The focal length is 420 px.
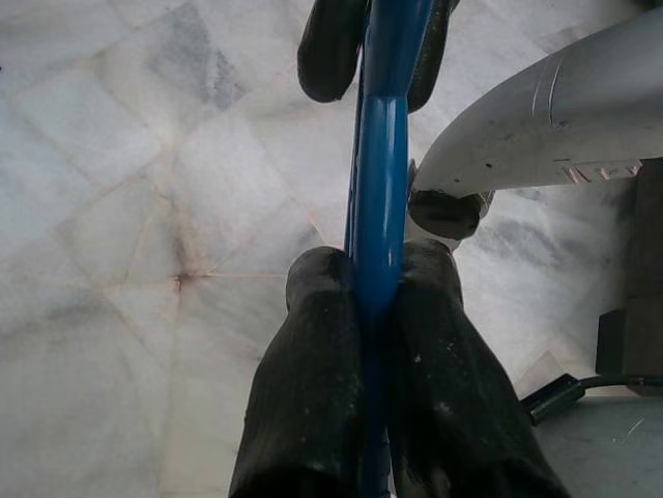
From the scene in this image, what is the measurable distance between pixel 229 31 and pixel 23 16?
0.417 m

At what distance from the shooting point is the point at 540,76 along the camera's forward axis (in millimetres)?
299

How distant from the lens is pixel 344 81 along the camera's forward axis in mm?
146

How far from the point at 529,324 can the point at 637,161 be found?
624 millimetres

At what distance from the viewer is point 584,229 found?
35.29 inches

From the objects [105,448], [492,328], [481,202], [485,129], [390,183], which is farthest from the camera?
[492,328]

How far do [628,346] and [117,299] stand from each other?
0.944m

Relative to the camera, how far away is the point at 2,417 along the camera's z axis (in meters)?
0.668

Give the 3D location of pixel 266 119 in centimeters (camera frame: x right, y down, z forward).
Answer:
(-13.3, -26.7, 83.9)

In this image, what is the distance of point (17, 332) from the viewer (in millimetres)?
696

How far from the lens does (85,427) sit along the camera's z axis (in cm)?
68.0

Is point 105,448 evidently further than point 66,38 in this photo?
No

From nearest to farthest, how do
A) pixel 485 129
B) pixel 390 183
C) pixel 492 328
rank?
pixel 390 183, pixel 485 129, pixel 492 328

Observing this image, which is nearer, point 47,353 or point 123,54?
point 47,353

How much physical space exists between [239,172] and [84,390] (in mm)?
469

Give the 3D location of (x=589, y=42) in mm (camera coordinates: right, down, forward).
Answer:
(175, -142, 277)

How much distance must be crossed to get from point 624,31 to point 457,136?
13.5 cm

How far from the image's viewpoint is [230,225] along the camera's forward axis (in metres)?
0.782

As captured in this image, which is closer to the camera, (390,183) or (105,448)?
(390,183)

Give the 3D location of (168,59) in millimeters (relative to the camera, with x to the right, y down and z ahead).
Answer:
(-335, -391, 837)

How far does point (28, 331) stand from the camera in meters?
0.699

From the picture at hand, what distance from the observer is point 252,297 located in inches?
29.96

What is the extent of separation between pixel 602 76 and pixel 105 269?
762 millimetres
